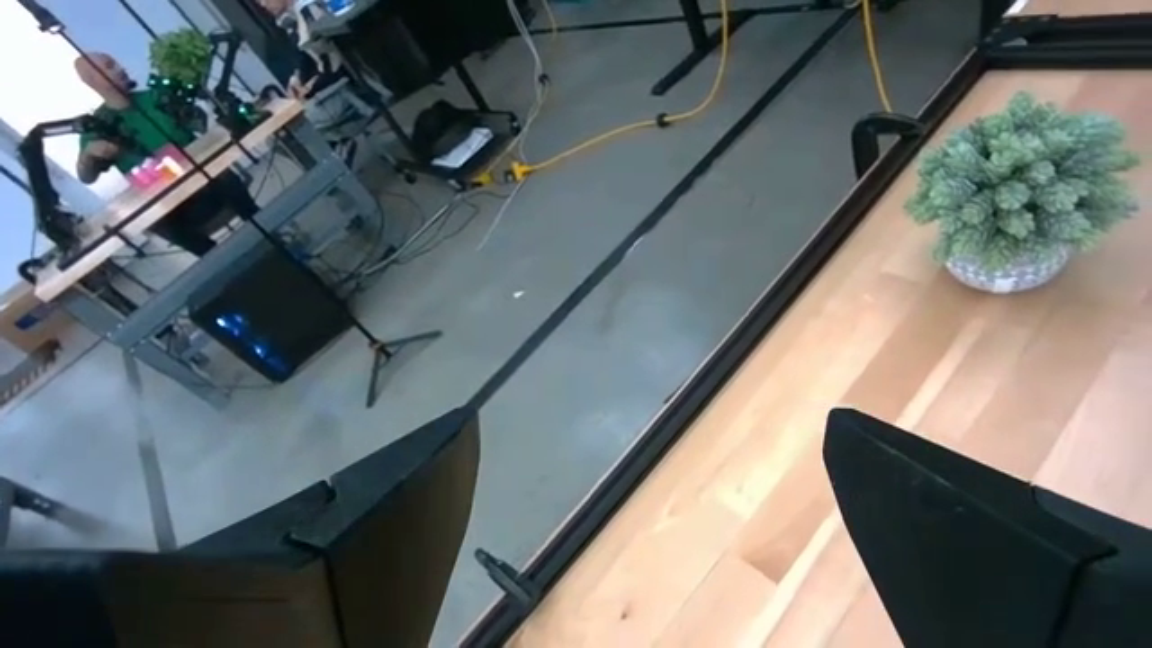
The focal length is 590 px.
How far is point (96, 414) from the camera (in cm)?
313.3
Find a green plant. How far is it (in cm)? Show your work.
Pixel: (1021, 191)
Edge pixels: (983, 117), (1063, 248)
Apparent size = √((1063 − 983)² + (248 − 117)²) = 153 px
Real size ≈ 11.9 cm
Depth = focal length × real size ÷ apparent size = 590 × 11.9 ÷ 153 = 45.9 cm
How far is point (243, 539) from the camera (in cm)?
6.0
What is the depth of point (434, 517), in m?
0.086
